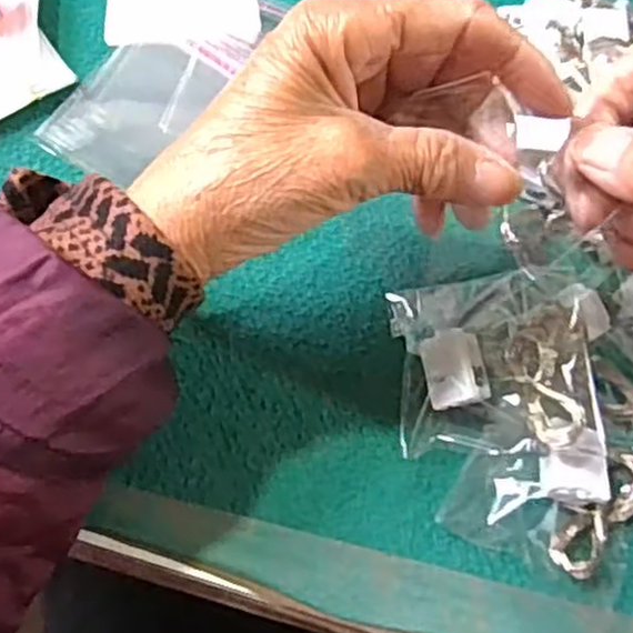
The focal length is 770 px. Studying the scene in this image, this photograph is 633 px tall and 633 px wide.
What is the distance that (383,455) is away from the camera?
0.305m

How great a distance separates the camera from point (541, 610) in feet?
0.960

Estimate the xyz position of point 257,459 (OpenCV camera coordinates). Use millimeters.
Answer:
(-24, 51, 296)

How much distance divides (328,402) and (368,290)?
51mm

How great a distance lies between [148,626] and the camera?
0.388 metres

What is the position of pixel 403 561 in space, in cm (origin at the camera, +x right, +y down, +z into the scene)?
(2.7, 8.3, 29.3)

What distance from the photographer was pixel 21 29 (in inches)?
13.06

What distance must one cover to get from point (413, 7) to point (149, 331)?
0.123 metres

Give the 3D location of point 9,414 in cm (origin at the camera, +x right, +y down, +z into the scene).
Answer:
(-8.7, 2.7, 21.2)

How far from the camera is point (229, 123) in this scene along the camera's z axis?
22.2cm

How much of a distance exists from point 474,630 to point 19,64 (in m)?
0.290

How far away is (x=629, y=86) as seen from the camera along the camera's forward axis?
0.248 m

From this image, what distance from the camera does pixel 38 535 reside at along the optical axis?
0.241 meters

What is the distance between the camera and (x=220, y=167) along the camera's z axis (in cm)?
21.8

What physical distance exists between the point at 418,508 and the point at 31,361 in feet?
0.506

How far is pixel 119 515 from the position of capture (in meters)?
0.279
